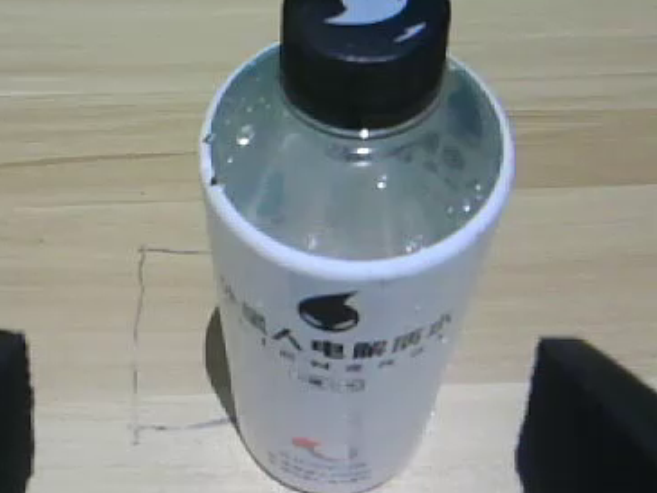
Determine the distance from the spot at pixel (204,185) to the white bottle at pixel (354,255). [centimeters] Roughly 3.4 centimetres.
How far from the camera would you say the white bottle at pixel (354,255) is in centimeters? Close to 16.7 centimetres.
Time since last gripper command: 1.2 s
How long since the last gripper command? The last gripper command was 1.2 s ago.
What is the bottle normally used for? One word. Drinking
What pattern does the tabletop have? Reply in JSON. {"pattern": "wood grain"}
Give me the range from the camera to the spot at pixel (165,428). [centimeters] About 30.5 centimetres from the camera.
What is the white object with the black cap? It is a bottle with a white label or sleeve.
